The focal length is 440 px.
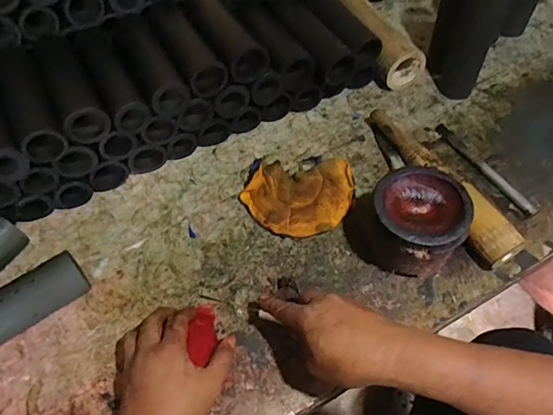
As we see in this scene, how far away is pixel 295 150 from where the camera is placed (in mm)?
674

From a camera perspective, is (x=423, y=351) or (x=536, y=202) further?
(x=536, y=202)

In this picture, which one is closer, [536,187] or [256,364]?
[256,364]

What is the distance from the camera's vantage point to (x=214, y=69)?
587mm

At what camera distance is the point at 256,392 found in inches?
18.62

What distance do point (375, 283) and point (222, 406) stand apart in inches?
8.87

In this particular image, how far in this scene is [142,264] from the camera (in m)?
0.57

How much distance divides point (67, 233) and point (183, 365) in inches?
11.43

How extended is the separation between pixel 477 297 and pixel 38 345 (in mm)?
524

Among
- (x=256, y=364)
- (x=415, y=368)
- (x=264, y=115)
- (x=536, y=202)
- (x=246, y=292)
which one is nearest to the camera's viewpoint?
(x=415, y=368)

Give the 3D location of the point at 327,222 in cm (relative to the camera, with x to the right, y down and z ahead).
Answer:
(6.7, 2.0, 57.9)

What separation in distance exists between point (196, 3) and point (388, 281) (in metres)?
0.48

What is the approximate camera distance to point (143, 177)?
2.136ft

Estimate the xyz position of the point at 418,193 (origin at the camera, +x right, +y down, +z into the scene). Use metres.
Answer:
(0.168, -0.016, 0.519)

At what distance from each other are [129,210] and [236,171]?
0.533ft

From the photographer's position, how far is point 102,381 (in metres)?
0.48

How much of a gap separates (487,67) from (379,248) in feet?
1.38

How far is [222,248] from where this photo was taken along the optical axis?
22.75 inches

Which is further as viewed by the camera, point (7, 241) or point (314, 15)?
point (314, 15)

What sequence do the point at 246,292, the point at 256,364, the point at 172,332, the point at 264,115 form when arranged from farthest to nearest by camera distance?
the point at 264,115 → the point at 246,292 → the point at 256,364 → the point at 172,332

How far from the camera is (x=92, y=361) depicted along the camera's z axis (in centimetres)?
49.6

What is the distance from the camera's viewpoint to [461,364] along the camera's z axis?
35.1 centimetres

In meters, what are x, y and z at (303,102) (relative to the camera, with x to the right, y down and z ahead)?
(0.044, -0.170, 0.710)
